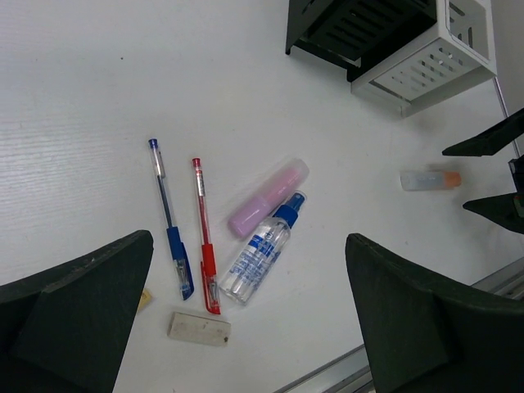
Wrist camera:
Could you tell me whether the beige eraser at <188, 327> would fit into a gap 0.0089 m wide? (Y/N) N
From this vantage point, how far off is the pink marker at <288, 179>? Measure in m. Estimated at 0.344 m.
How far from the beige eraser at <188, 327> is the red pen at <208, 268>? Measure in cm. approx 5.3 cm
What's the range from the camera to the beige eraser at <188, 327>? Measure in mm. It's roughly 272 mm from the lens.
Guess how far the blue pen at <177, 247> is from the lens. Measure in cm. That's 28.2 cm.
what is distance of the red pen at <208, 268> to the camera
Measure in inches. Looks like 11.5 in.
